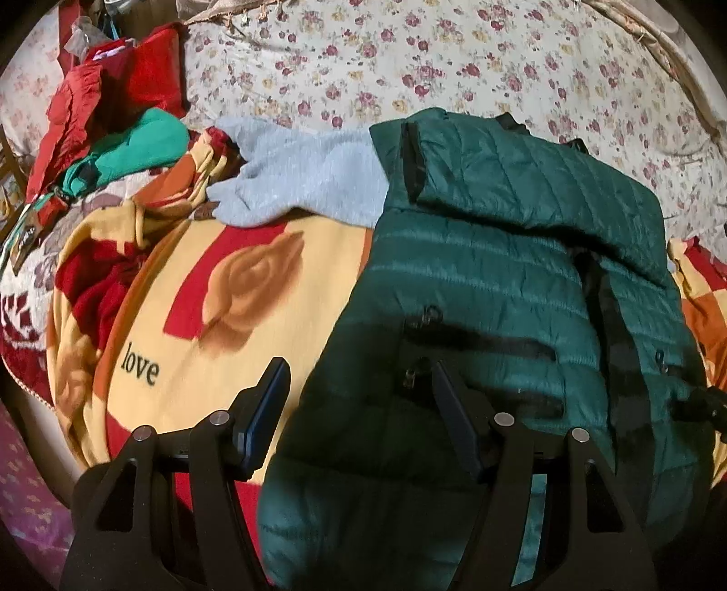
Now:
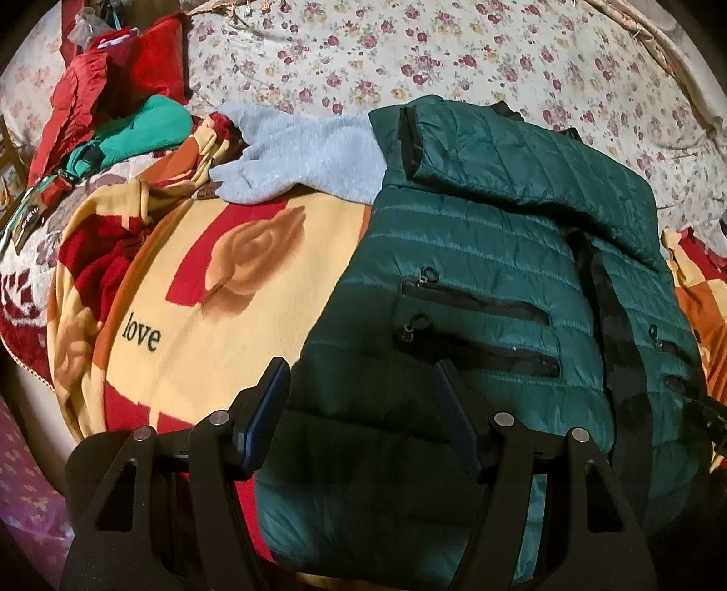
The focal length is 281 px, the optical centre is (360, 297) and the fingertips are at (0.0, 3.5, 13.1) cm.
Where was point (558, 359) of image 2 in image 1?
[563, 399]
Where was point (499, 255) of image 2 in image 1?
[505, 286]
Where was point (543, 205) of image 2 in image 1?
[551, 228]
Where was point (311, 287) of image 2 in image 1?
[310, 326]
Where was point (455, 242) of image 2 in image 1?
[460, 274]
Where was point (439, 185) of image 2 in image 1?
[443, 208]
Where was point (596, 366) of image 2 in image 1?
[600, 402]
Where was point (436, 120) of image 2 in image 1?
[440, 138]
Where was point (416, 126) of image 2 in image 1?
[419, 145]
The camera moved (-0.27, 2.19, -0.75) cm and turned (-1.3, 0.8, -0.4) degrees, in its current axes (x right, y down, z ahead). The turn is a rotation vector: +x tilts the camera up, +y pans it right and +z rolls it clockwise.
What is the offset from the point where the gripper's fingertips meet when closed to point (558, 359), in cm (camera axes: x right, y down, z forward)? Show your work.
Match in image 1: (563, 399)
Lens distortion: too large to triangulate
Depth by eye ≈ 14.6 cm
Right of the camera ≈ 12.9 cm
Down from the camera ≈ 4.0 cm
Offset = (right, down, depth) − fingertips = (12.9, 4.0, 14.6) − (0.0, 3.5, 13.1) = (12.9, 0.5, 1.5) cm
Would the fingertips close on that exact spot? no
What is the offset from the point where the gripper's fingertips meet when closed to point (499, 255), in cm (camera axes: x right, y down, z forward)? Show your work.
Match in image 1: (505, 286)
Lens distortion: too large to triangulate
Depth by eye ≈ 20.8 cm
Right of the camera ≈ 11.4 cm
Down from the camera ≈ -3.5 cm
Offset = (right, down, depth) − fingertips = (11.4, -3.5, 20.8) − (0.0, 3.5, 13.1) = (11.4, -7.0, 7.7) cm
Would the fingertips close on that exact spot? no
